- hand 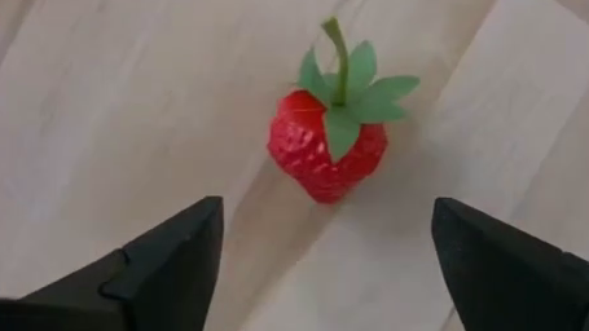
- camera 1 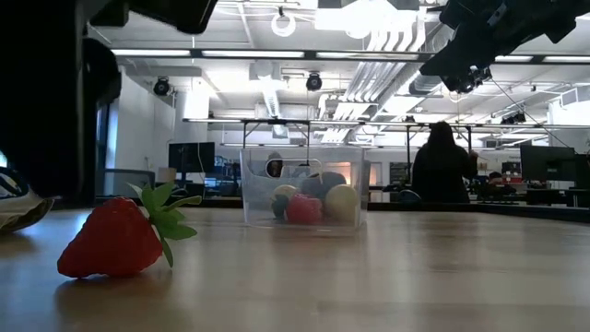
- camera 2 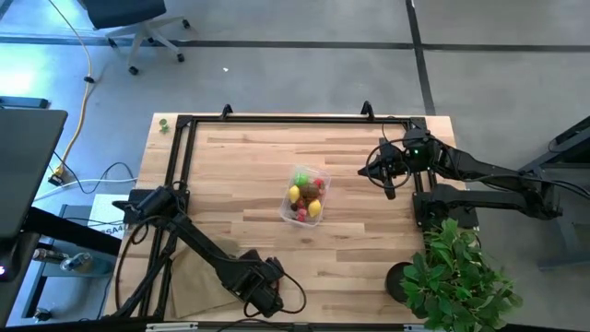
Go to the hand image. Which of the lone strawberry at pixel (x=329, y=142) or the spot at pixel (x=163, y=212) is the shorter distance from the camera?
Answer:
The lone strawberry at pixel (x=329, y=142)
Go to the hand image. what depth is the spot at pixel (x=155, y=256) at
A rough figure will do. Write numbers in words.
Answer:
Seven centimetres
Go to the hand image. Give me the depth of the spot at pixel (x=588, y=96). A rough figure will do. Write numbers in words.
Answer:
Thirteen centimetres
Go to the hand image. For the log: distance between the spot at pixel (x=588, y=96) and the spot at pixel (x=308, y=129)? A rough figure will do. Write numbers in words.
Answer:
Ten centimetres
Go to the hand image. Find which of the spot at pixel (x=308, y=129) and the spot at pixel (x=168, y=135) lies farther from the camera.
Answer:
The spot at pixel (x=168, y=135)
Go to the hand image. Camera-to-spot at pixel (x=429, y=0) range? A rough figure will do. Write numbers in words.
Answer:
Twelve centimetres
